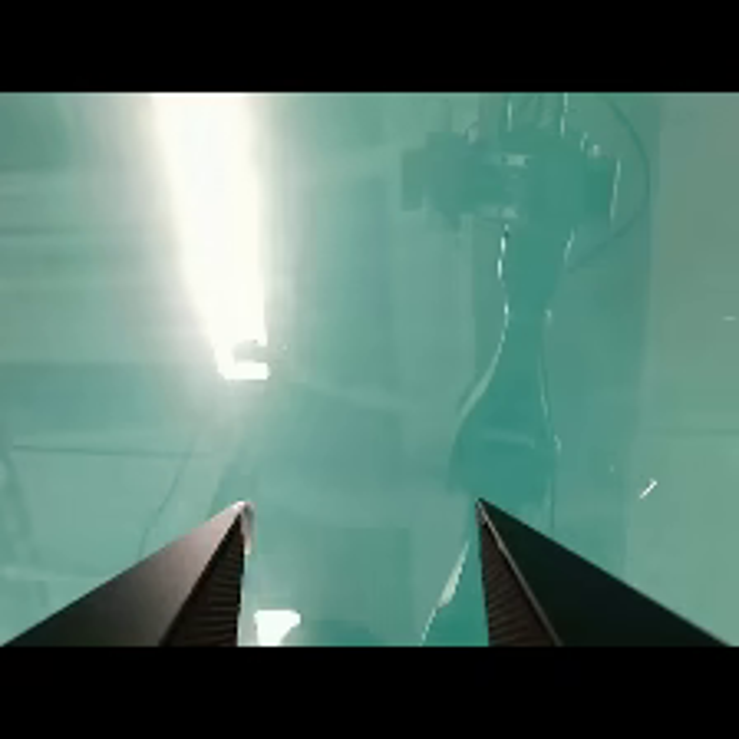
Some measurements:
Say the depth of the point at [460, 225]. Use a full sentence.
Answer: Looking through the camera, the point at [460, 225] is about 28.7 cm away.
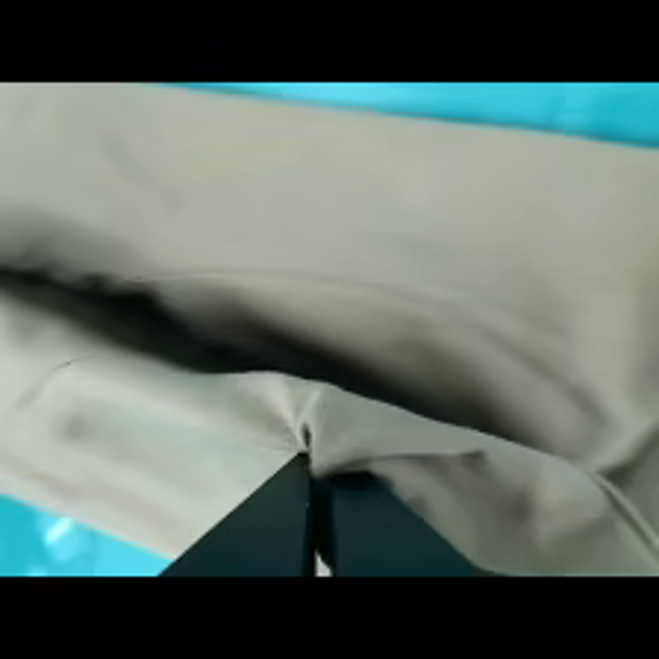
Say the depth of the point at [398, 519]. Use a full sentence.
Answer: Looking through the camera, the point at [398, 519] is about 12.6 cm away.
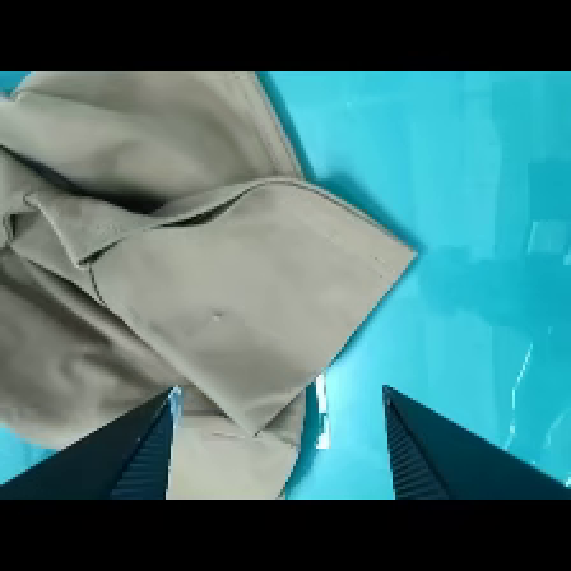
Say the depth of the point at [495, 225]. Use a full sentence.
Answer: Looking through the camera, the point at [495, 225] is about 27.5 cm away.
